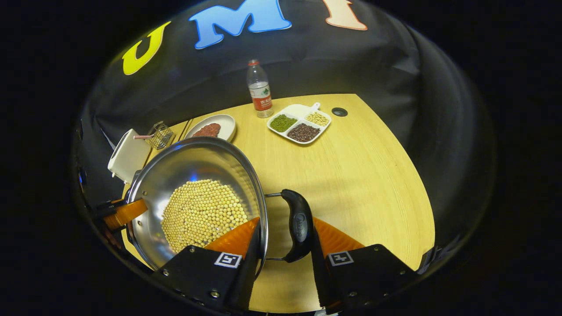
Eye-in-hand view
Need depth of the desk near (351, 175) from the camera. In m, please. A rough figure will do. Return JSON.
=> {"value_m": 0.28}
Not the pixel distance, the real one: how far is the desk near (351, 175) from the spot at pixel (374, 123), in m? A rough figure will do. Return JSON.
=> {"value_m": 0.25}
I need to know: is the spot at pixel (346, 113) over 0.9 m from the camera? Return JSON.
=> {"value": false}
camera to the spot at pixel (377, 123) distance pls
In m, please. A rough figure will do. Return JSON.
=> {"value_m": 0.37}
If I'm looking through this camera, how far away is the spot at pixel (343, 91), in m? A rough figure will do. Return JSON.
=> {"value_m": 0.48}
How far is the spot at pixel (198, 167) from me, looking through this camera, in m? A rough figure will do. Return JSON.
=> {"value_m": 0.22}
